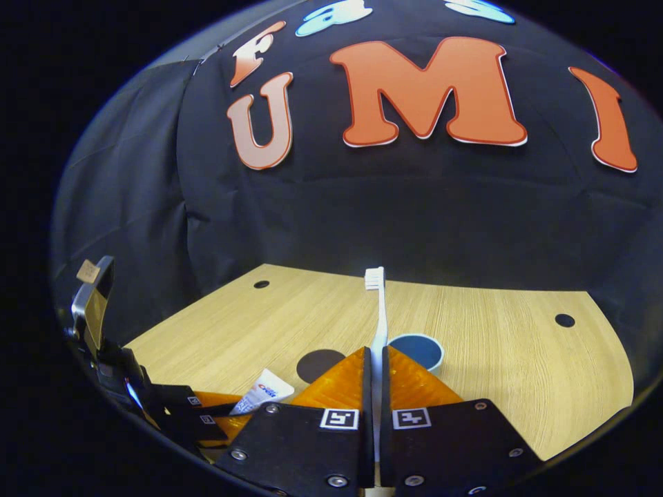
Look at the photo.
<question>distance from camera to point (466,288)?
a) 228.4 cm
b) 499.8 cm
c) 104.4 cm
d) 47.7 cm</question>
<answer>d) 47.7 cm</answer>
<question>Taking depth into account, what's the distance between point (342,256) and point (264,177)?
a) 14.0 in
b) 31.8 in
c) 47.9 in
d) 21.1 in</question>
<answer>a) 14.0 in</answer>
